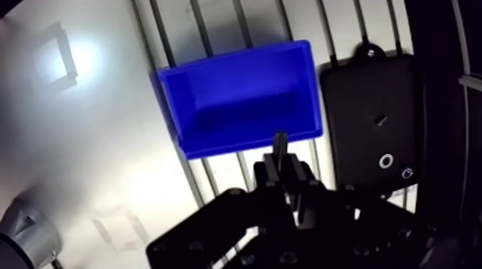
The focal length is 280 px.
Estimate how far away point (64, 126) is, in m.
0.366
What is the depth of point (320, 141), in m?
0.361
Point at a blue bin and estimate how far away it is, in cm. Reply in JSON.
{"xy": [242, 94], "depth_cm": 34.3}
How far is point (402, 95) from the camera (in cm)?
32.5
